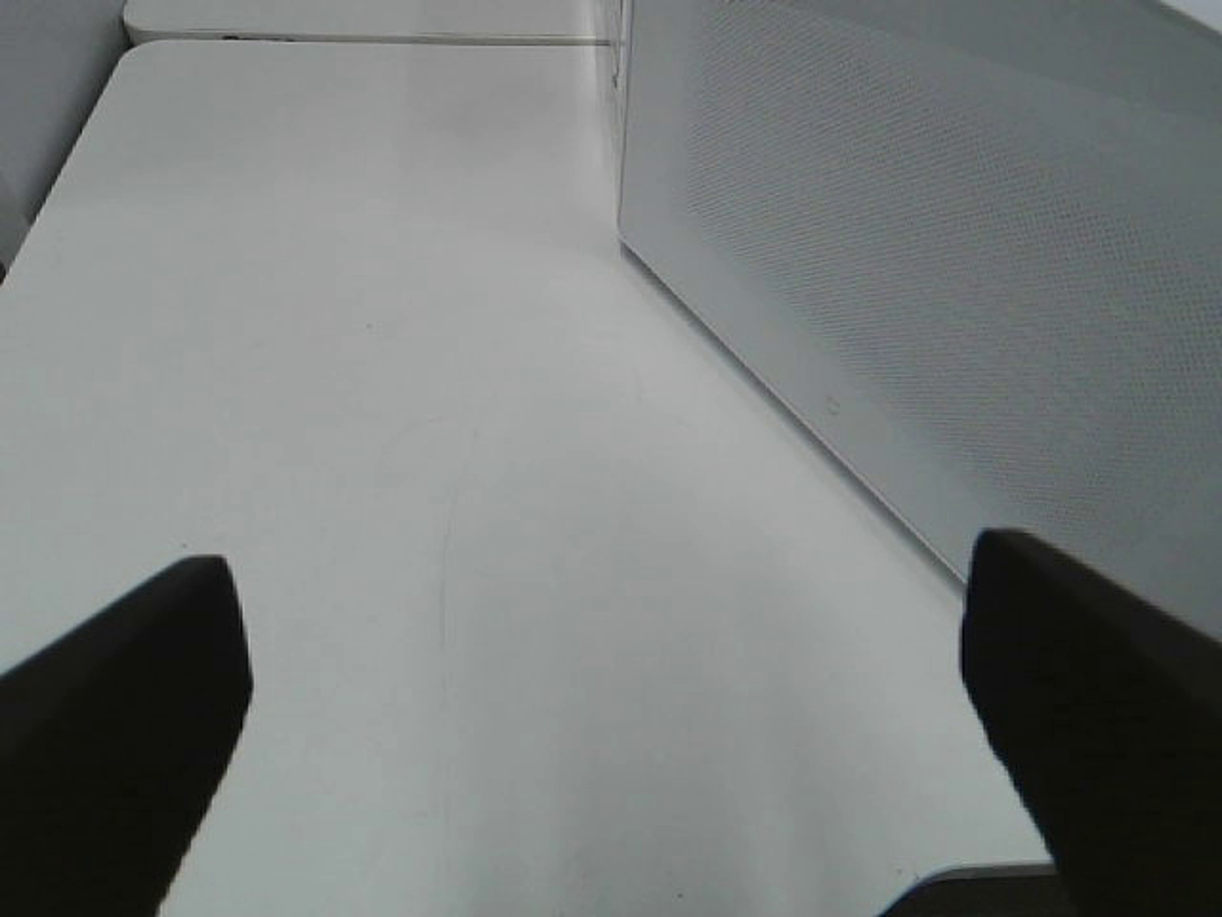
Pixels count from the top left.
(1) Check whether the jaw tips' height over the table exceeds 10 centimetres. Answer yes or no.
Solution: Yes.
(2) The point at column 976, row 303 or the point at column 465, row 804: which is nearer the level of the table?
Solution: The point at column 465, row 804.
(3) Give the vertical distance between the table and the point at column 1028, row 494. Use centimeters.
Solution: ~7.0 centimetres.
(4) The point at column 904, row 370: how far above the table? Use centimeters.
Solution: ~7.7 centimetres.
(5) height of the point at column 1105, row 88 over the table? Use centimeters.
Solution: ~21.2 centimetres.
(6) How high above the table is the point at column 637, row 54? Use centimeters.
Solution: ~12.0 centimetres.
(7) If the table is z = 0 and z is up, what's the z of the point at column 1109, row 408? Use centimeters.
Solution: ~12.5 centimetres.
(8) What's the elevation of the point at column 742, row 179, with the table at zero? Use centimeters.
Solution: ~10.2 centimetres.
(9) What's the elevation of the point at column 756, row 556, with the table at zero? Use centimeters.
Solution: ~0.0 centimetres.
